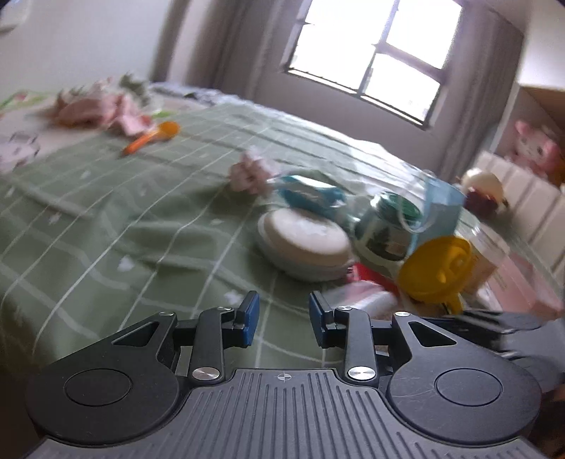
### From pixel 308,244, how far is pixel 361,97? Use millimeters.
approx 2221 mm

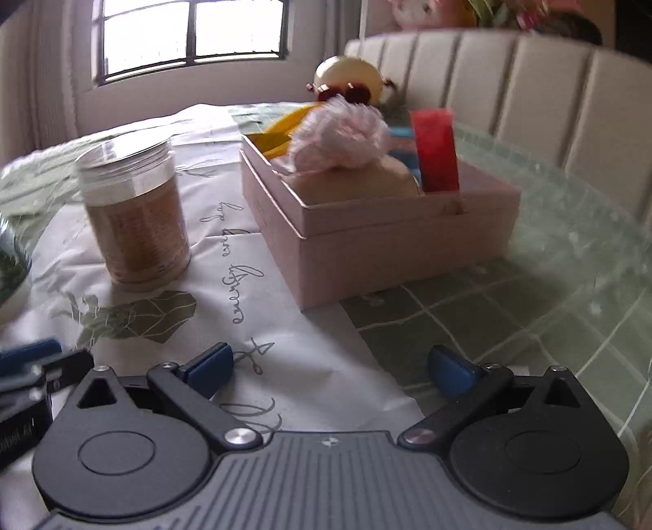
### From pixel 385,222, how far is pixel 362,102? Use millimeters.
approx 785 mm

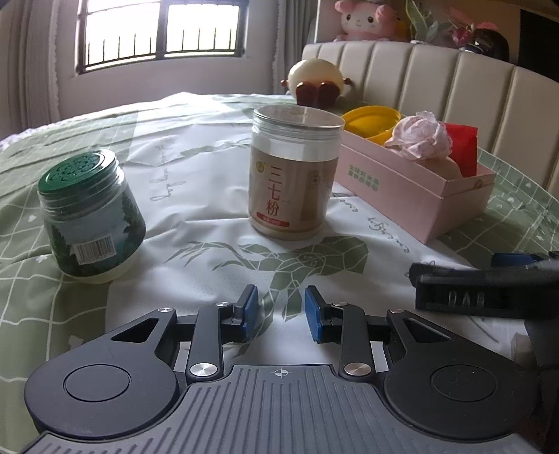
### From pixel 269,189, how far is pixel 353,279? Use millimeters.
approx 95 mm

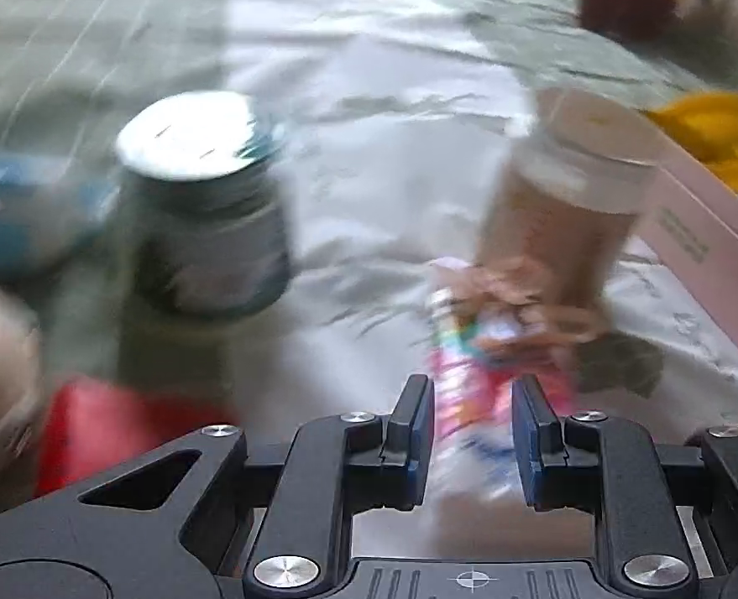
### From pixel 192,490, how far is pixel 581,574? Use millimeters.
approx 49 mm

